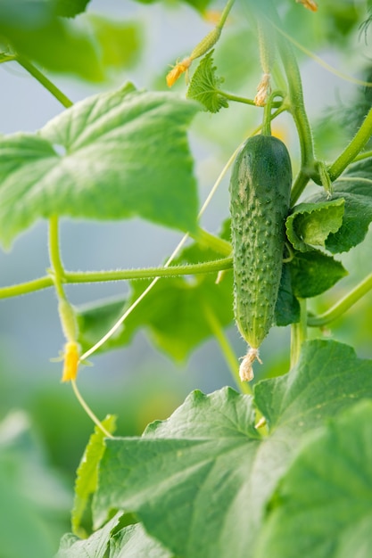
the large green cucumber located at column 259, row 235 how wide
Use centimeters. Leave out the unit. 2.4
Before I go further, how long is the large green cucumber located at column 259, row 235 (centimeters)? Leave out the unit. 11.1
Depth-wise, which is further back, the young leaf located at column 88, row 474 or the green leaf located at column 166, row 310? green leaf
